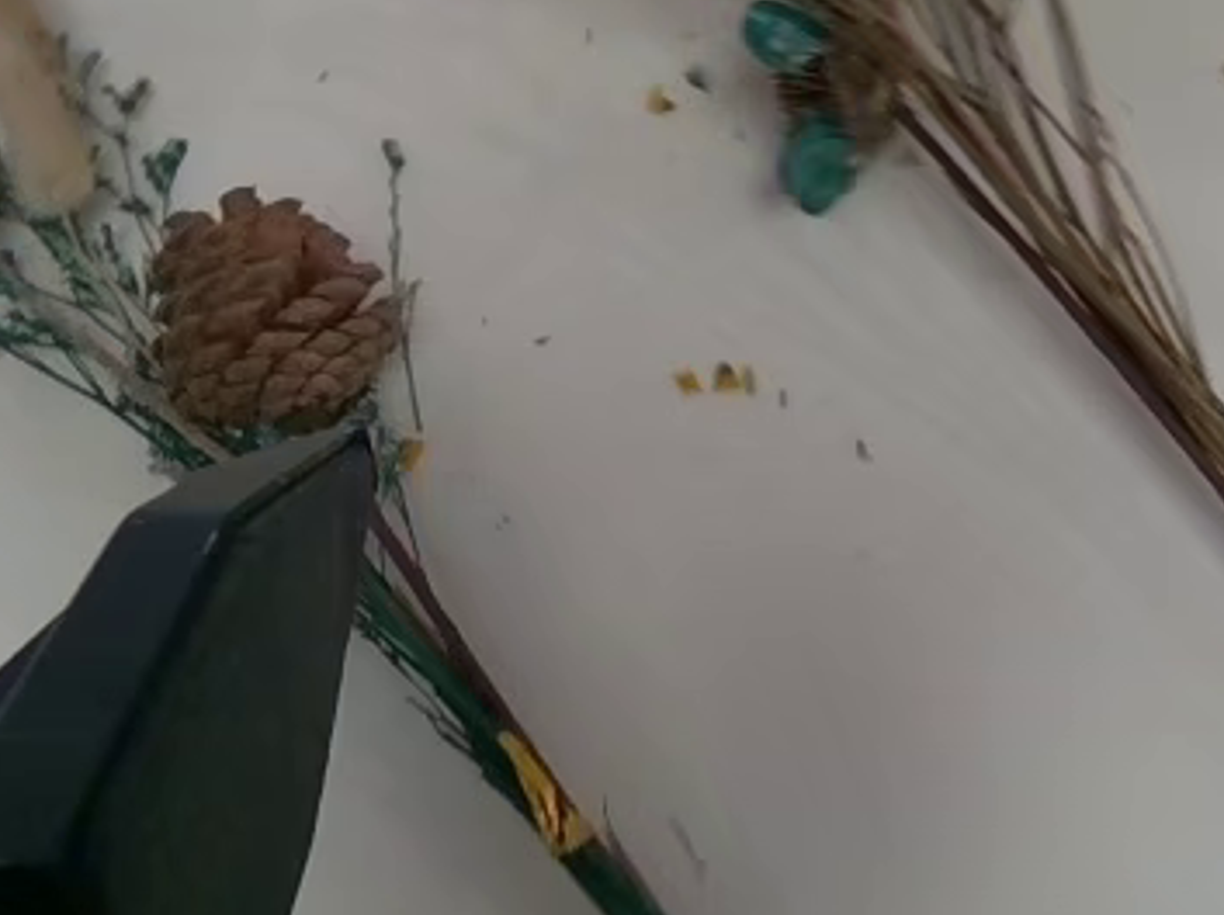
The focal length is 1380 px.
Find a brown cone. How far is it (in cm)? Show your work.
Location: (279, 341)
Opposite edges: (157, 308), (397, 308)
Size in pixels = 397 - 157 = 240 px
Physical size: about 3.8 cm
Depth = focal length * physical size / size in pixels = 1380 * 3.8 / 240 = 21.9 cm
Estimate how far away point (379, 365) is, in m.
0.233
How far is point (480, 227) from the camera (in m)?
0.256
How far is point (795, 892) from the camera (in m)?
0.195
